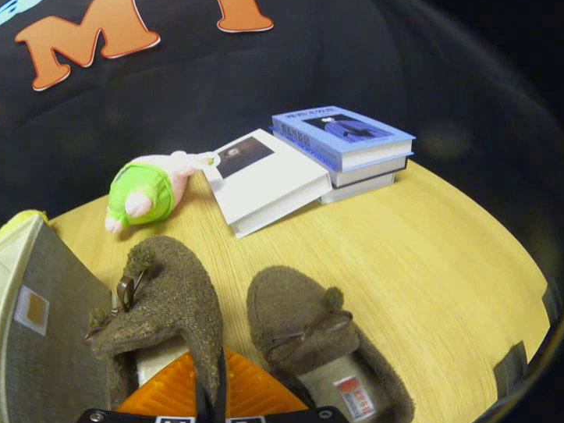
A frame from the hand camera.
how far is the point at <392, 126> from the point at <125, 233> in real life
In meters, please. 0.939
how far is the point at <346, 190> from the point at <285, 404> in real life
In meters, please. 0.360
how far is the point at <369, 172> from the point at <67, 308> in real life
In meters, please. 0.433
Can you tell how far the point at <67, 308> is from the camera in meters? 0.151
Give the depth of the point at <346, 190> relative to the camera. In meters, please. 0.397
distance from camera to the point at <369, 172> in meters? 0.382
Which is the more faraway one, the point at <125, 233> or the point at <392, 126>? point at <392, 126>
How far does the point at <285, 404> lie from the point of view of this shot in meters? 0.073
